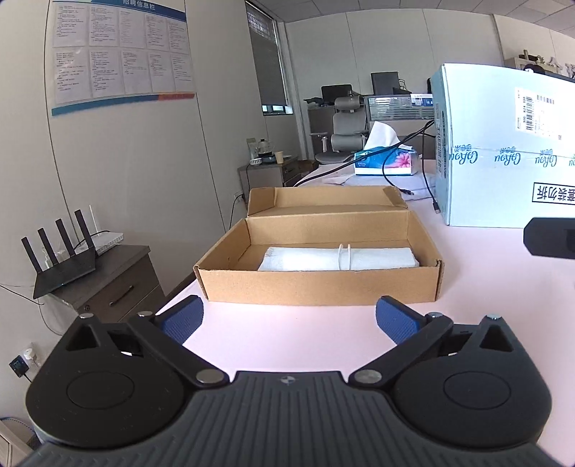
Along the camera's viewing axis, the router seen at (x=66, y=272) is 28 inches out.
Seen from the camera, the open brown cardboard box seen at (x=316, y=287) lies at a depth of 11 inches.
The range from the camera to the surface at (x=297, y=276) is 11 inches.
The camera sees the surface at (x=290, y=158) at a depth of 93 inches.
